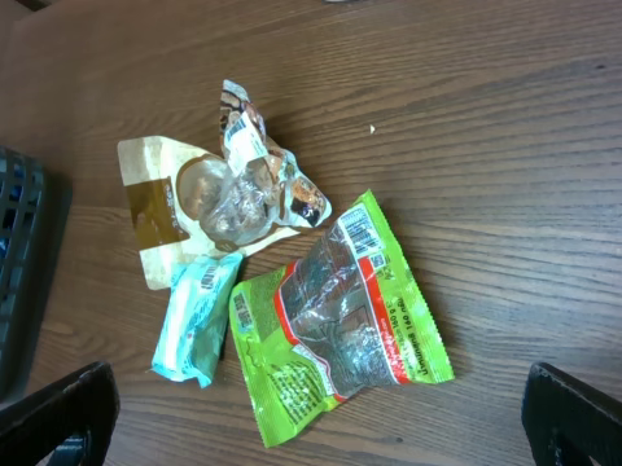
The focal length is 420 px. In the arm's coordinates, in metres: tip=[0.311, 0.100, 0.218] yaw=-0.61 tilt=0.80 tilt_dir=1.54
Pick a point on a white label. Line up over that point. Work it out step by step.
White label: at (354, 220)
Going straight down, the gripper lands at: (483, 343)
Gap right in the picture ≈ -0.082 m
Gap up in the picture ≈ 0.090 m
Picture right, in the arm's axes = (cos(yaw), sin(yaw)) = (cos(-0.61), sin(-0.61)) = (0.820, -0.573)
Picture up, in the arm's axes = (-sin(yaw), cos(yaw)) = (0.573, 0.820)
Move = gap right × picture right + gap up × picture up = -0.082 × (0.820, -0.573) + 0.090 × (0.573, 0.820) = (-0.016, 0.121) m
New position = tip + move = (0.311, 0.100) + (-0.016, 0.121) = (0.295, 0.221) m
Length of the move = √((-0.016)² + 0.121²) = 0.122 m
Lined up before the move (within 0.02 m)? 0.122 ≥ 0.02, so no
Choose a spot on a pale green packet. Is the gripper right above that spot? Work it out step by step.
Pale green packet: at (189, 342)
Going straight down, the gripper lands at: (483, 343)
Gap right in the picture ≈ -0.248 m
Gap up in the picture ≈ -0.005 m
Picture right, in the arm's axes = (cos(yaw), sin(yaw)) = (cos(-0.61), sin(-0.61)) = (0.820, -0.573)
Picture up, in the arm's axes = (-sin(yaw), cos(yaw)) = (0.573, 0.820)
Move = gap right × picture right + gap up × picture up = -0.248 × (0.820, -0.573) + (-0.005) × (0.573, 0.820) = (-0.206, 0.138) m
New position = tip + move = (0.311, 0.100) + (-0.206, 0.138) = (0.105, 0.238) m
Length of the move = √((-0.206)² + 0.138²) = 0.248 m
Lined up (within 0.02 m)? 0.248 ≥ 0.02, so no
